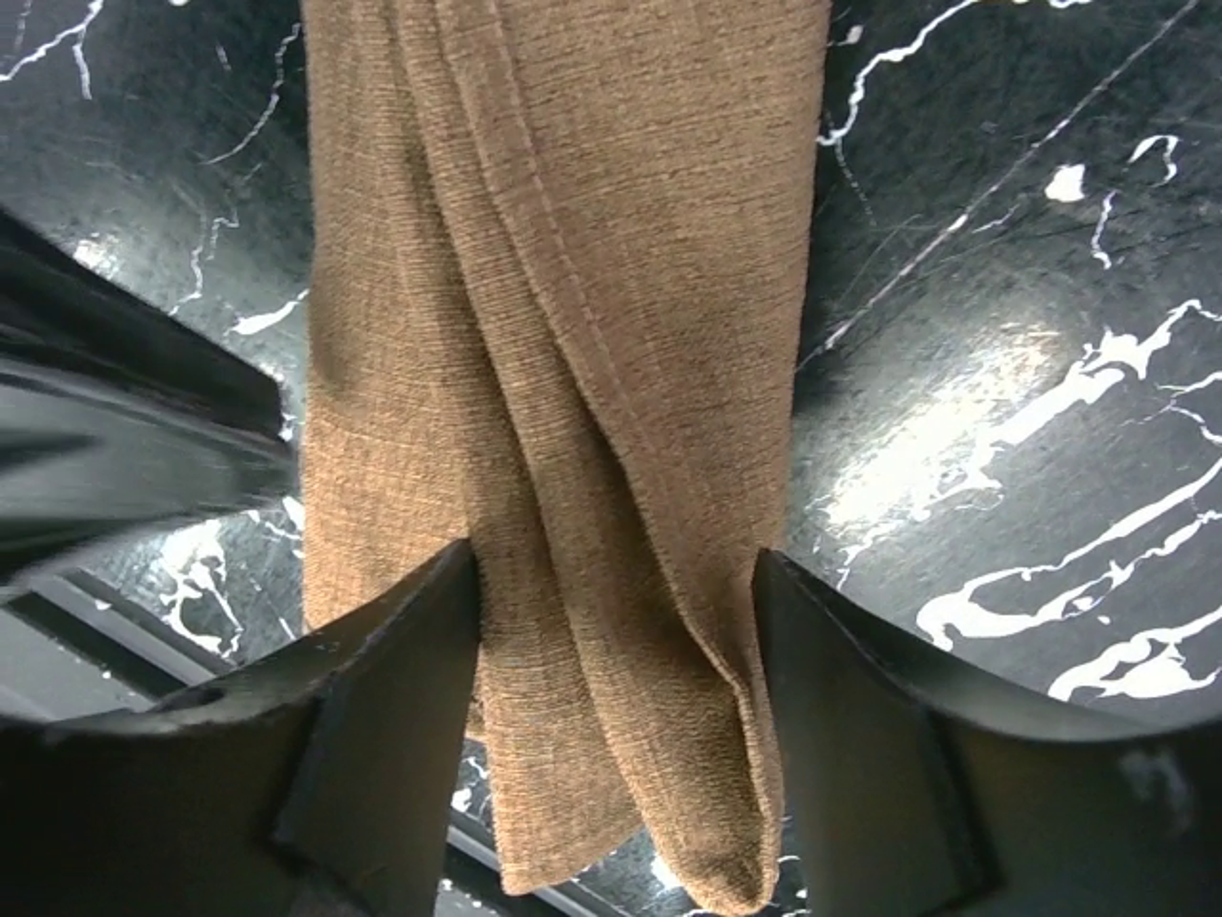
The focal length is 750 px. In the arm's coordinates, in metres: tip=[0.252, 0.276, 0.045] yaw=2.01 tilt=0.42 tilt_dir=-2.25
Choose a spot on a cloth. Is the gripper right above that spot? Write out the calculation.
Cloth: at (562, 186)
Going straight down, the gripper lands at: (609, 564)
Offset right in the picture ≈ -0.007 m
Offset up in the picture ≈ 0.071 m
Picture right, in the arm's axes = (cos(yaw), sin(yaw)) = (cos(2.01), sin(2.01)) = (-0.425, 0.905)
Picture up, in the arm's axes = (-sin(yaw), cos(yaw)) = (-0.905, -0.425)
Move = offset right × picture right + offset up × picture up = -0.007 × (-0.425, 0.905) + 0.071 × (-0.905, -0.425) = (-0.061, -0.037) m
Goal = tip + move = (0.252, 0.276) + (-0.061, -0.037) = (0.191, 0.239) m
Distance to move = √((-0.061)² + (-0.037)²) = 0.071 m
Lined up (within 0.02 m)? 0.071 ≥ 0.02, so no
